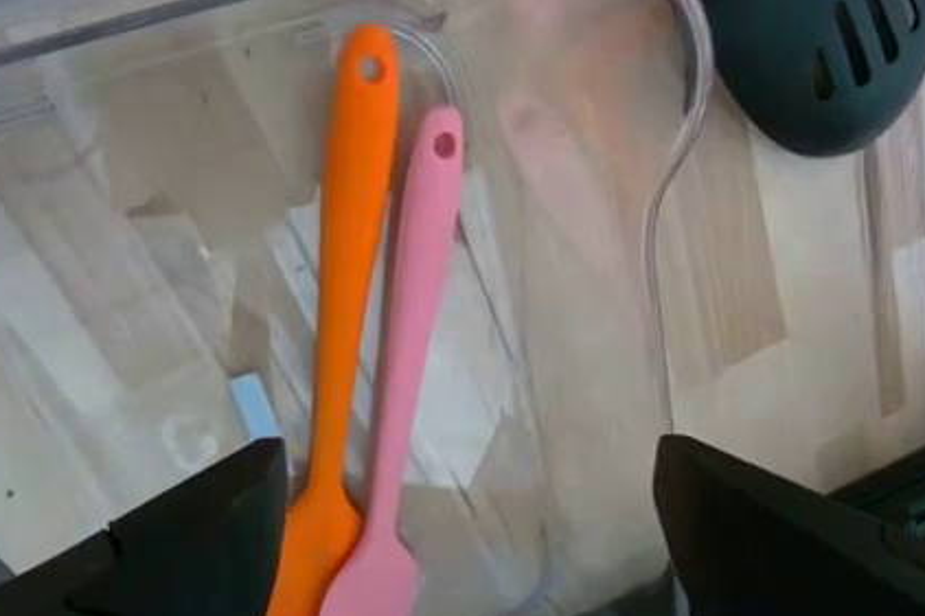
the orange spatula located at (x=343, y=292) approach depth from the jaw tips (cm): 10.7
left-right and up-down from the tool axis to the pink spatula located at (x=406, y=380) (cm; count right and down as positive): -1.5, 3.3
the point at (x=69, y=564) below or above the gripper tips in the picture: below
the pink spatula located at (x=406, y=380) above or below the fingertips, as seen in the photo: above
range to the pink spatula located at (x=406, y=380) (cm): 23.0
